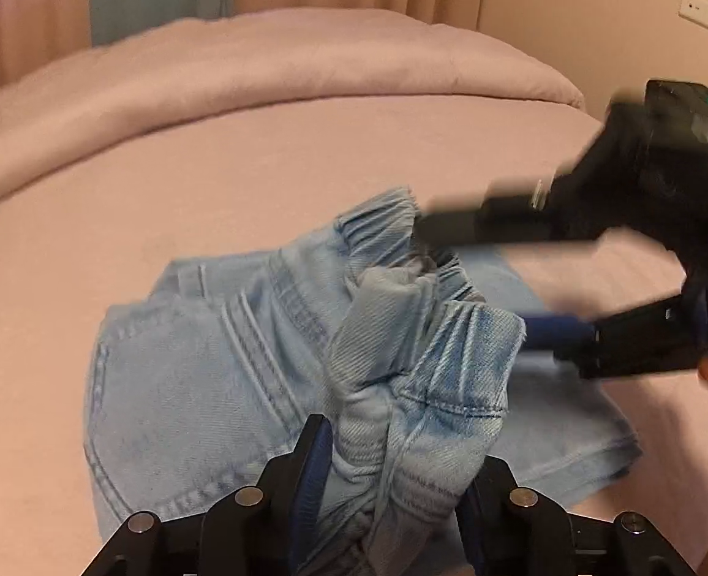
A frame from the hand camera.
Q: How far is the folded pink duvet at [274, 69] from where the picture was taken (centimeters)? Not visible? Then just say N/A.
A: 47.3
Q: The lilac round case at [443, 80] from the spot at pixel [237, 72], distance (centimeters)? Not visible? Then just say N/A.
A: N/A
